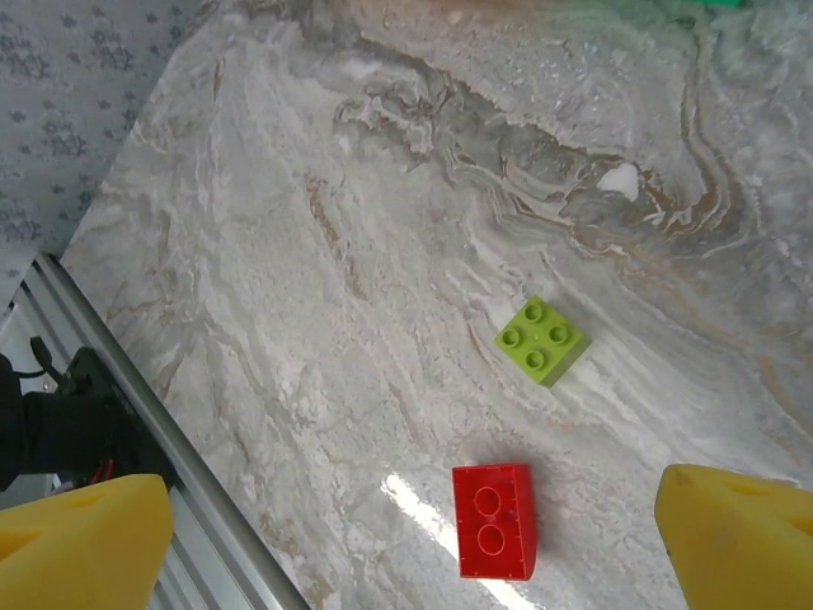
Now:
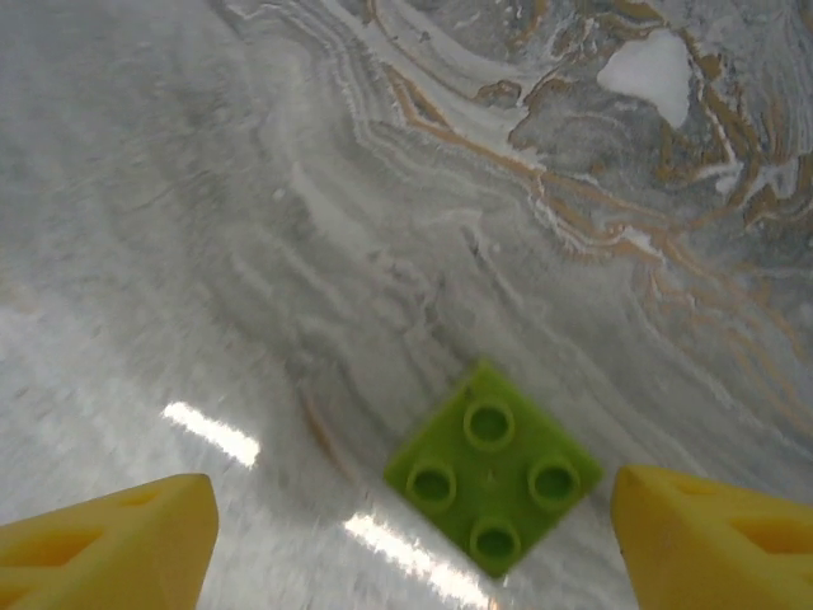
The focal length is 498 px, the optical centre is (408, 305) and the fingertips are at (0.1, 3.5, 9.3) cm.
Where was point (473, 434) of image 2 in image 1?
[526, 316]
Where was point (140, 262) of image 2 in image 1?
[410, 277]
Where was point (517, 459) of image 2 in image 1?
[544, 326]
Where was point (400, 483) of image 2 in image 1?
[498, 340]
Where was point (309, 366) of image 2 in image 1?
[473, 314]
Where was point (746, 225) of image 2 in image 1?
[668, 238]
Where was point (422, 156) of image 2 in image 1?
[522, 225]
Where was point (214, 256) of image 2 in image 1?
[438, 272]
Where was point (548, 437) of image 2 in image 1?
[556, 318]
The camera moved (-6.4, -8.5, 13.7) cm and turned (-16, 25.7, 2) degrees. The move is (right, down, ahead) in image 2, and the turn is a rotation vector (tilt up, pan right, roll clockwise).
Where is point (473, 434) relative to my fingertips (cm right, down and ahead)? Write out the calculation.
Match in image 1: (526, 316)
Lens distortion: small
Without the rotation = (526, 316) rotated by (16, -25.7, -2) degrees = (295, 172)
Disparity in y = 172 - 434 = -262 px
Pixels from centre = 172 - 305 = -133 px
Depth = (focal length · move down - pixels from centre · move ahead) / disparity = (498 · (-8.5) - (-133) · 13.7) / (-262) = (-4233 - (-1822.1)) / (-262) = -2410.9 / (-262) = 9.2 cm
Right of the camera = (x - centre x) · depth / focal length = (473 - 408) · 9.2 / 498 = 1.2 cm
Down from the camera = (y - centre y) · depth / focal length = (434 - 305) · 9.2 / 498 = 2.4 cm
Offset = (right, down, depth) - fingertips = (1.2, 2.4, 9.2) - (0.1, 3.5, 9.3) = (1.1, -1.1, -0.1) cm
Between the fingers? maybe
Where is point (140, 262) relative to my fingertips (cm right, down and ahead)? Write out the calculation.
Match in image 1: (410, 277)
Lens distortion: small
Without the rotation = (410, 277) rotated by (16, -25.7, -2) degrees = (158, 122)
Disparity in y = 122 - 262 = -140 px
Pixels from centre = 122 - 305 = -183 px
Depth = (focal length · move down - pixels from centre · move ahead) / disparity = (498 · (-8.5) - (-183) · 13.7) / (-140) = (-4233 - (-2507.1)) / (-140) = -1725.9 / (-140) = 12.3 cm
Right of the camera = (x - centre x) · depth / focal length = (140 - 408) · 12.3 / 498 = -6.6 cm
Down from the camera = (y - centre y) · depth / focal length = (262 - 305) · 12.3 / 498 = -1.1 cm
Offset = (right, down, depth) - fingertips = (-6.6, -1.1, 12.3) - (0.1, 3.5, 9.3) = (-6.7, -4.6, 3.0) cm
Between the fingers? no
